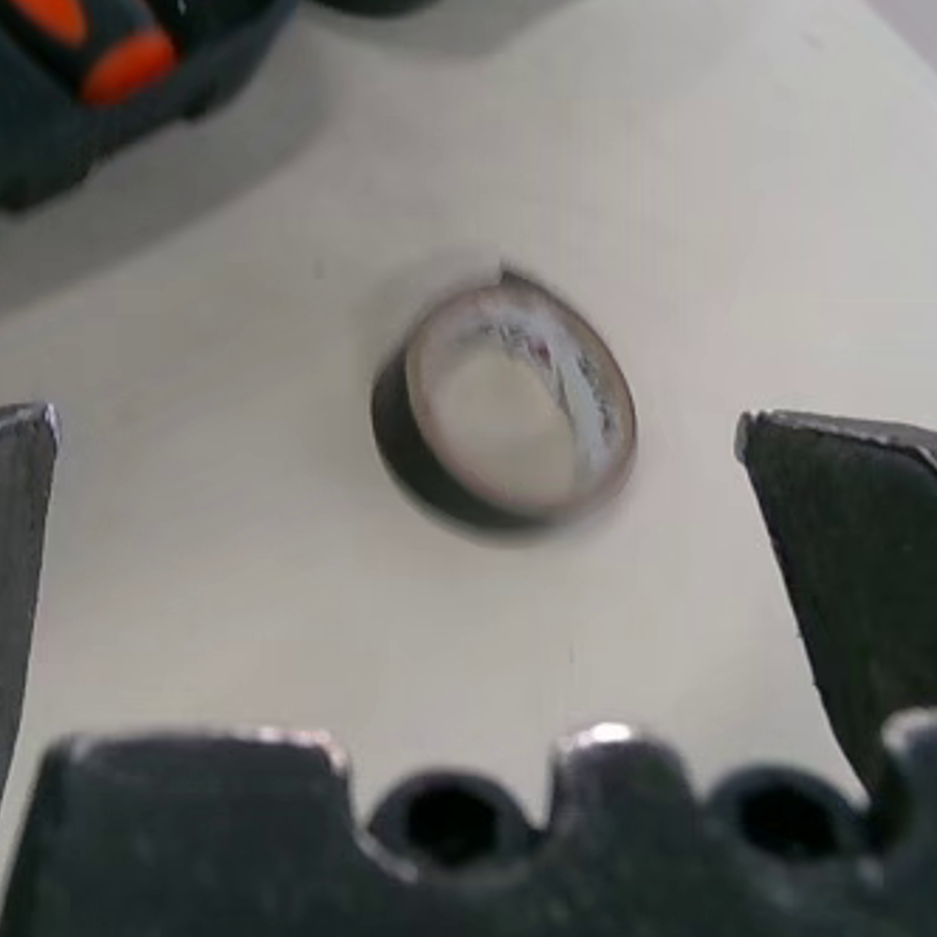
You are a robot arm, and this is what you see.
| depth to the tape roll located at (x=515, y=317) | 23.6 cm. |
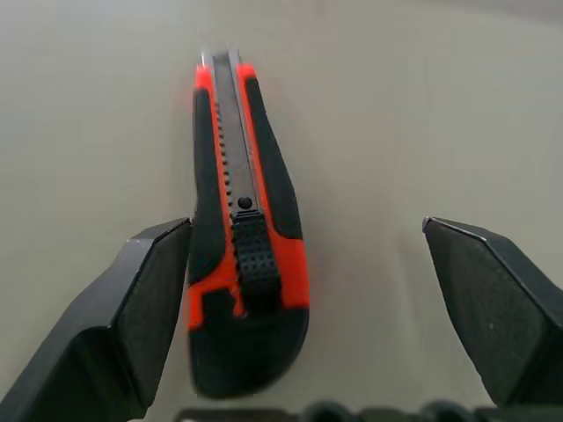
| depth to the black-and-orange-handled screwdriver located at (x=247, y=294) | 9.4 cm. |
